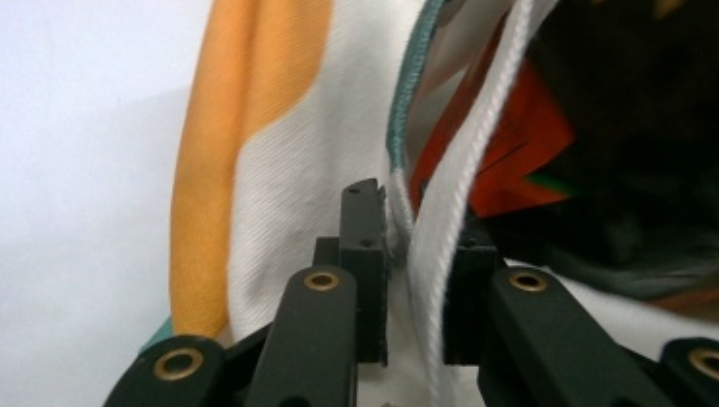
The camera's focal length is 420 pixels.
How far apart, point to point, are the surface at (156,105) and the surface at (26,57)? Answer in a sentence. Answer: The surface at (156,105) and the surface at (26,57) are 7.2 centimetres apart.
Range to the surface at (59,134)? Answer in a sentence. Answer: The surface at (59,134) appears at a camera distance of 18.0 centimetres.
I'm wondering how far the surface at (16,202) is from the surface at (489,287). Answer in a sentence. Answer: The real-world distance between the surface at (489,287) and the surface at (16,202) is approximately 17.7 centimetres.
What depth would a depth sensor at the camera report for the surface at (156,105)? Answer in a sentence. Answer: From the viewpoint of this photo, the surface at (156,105) is 19.8 centimetres away.
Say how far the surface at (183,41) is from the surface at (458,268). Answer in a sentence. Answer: The actual distance between the surface at (183,41) and the surface at (458,268) is close to 21.1 centimetres.
